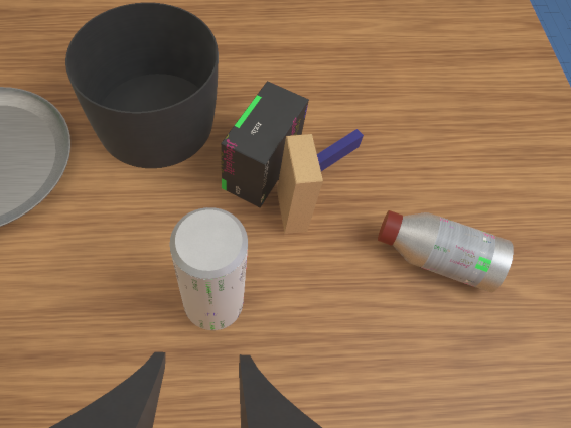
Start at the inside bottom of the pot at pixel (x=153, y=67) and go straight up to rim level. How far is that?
~9.2 cm
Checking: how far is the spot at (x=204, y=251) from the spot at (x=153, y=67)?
~31.0 cm
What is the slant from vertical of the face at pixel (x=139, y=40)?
~4°
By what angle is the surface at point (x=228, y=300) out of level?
~90°
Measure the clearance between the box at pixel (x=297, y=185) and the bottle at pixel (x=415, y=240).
~6.4 cm
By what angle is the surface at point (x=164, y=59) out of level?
~84°
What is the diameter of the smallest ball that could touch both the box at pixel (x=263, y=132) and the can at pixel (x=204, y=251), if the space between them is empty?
~8.0 cm
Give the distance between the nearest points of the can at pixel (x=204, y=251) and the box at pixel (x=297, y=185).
~7.0 cm
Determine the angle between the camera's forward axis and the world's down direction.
~29°
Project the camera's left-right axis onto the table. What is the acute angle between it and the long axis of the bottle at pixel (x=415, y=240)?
~20°
